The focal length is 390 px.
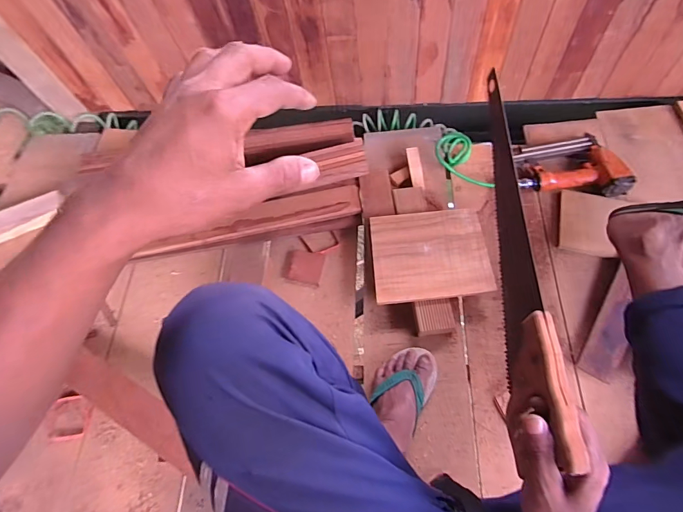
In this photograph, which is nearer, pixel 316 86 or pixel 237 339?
pixel 237 339

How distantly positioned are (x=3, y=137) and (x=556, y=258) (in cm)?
140.9

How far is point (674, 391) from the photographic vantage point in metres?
0.46

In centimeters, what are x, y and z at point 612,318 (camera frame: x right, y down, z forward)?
(50.4, 11.5, 68.8)

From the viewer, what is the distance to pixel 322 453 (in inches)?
14.39

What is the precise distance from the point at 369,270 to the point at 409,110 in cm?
47.7

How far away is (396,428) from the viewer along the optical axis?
2.015 ft

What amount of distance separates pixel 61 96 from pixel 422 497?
1.20 metres

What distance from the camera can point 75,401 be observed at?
0.76 meters

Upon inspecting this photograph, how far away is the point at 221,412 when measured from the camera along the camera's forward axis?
1.092 feet

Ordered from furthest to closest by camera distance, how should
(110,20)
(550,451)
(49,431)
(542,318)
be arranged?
1. (110,20)
2. (49,431)
3. (542,318)
4. (550,451)

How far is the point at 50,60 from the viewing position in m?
0.95

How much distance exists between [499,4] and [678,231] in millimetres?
527

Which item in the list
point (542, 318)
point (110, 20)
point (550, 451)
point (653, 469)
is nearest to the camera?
point (550, 451)

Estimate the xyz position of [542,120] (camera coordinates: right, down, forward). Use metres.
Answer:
(0.499, -0.335, 0.929)

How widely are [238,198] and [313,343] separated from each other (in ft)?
0.69

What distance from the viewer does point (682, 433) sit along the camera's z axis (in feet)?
1.45

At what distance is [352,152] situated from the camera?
31.80 inches

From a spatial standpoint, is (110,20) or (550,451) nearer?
(550,451)

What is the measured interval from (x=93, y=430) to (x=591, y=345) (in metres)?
0.91

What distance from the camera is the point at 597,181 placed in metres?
0.80

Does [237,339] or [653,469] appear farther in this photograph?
[653,469]

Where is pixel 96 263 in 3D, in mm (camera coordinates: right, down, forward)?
(-138, 4, 234)
